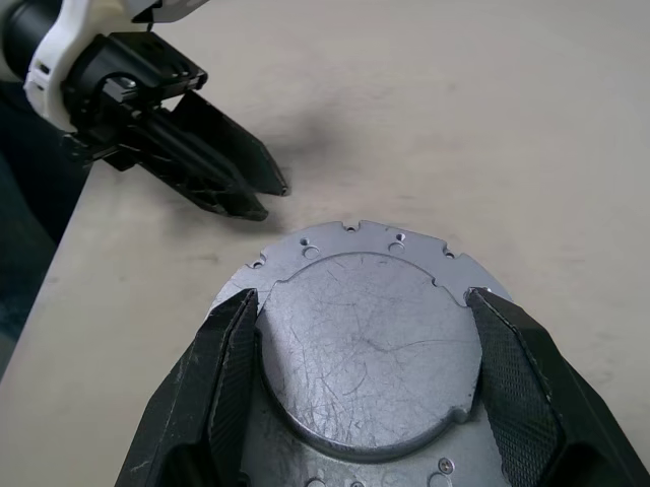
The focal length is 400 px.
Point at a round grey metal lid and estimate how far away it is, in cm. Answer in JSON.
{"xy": [371, 347], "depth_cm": 9.6}
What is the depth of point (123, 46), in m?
0.170
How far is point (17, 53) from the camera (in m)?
0.176
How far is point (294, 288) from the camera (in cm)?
10.9
